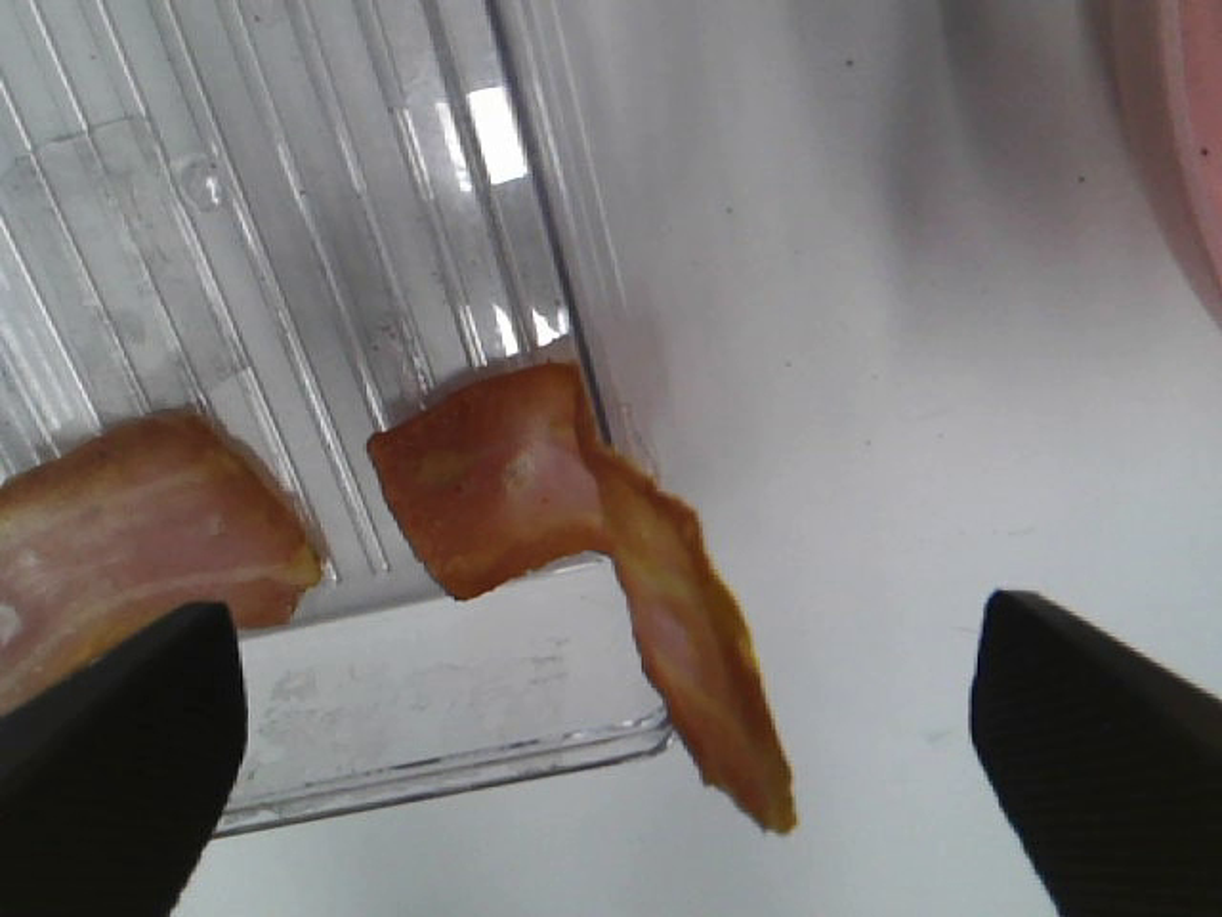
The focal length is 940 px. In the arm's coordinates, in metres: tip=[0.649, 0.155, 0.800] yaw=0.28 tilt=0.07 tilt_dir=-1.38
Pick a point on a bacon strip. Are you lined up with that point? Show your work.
Bacon strip: at (503, 482)
Where the gripper would land: (604, 423)
Offset right in the image ≈ -0.020 m
Offset up in the image ≈ -0.011 m
Image right, in the arm's axes = (cos(yaw), sin(yaw)) = (cos(0.28), sin(0.28)) = (0.961, 0.276)
Image up, in the arm's axes = (-sin(yaw), cos(yaw)) = (-0.276, 0.961)
Move = offset right × image right + offset up × image up = -0.020 × (0.961, 0.276) + (-0.011) × (-0.276, 0.961) = (-0.016, -0.016) m
New position = tip + move = (0.649, 0.155) + (-0.016, -0.016) = (0.633, 0.139) m
Length of the move = √((-0.016)² + (-0.016)²) = 0.023 m
Lined up (within 0.02 m)? 0.023 ≥ 0.02, so no
